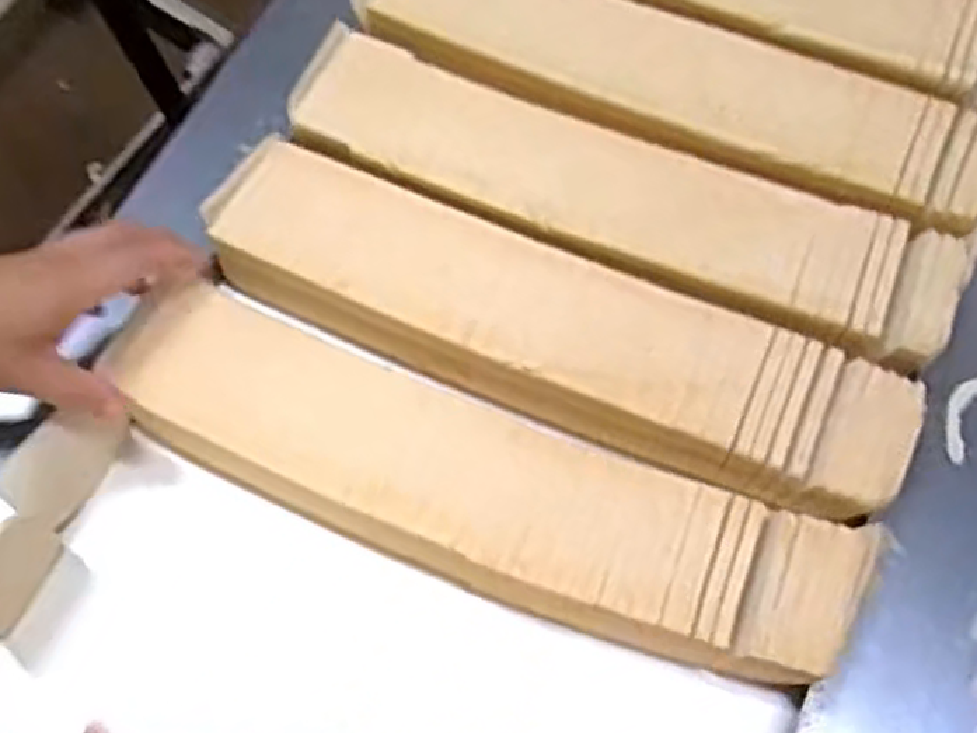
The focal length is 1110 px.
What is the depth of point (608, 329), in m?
0.57
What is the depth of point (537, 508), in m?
0.54
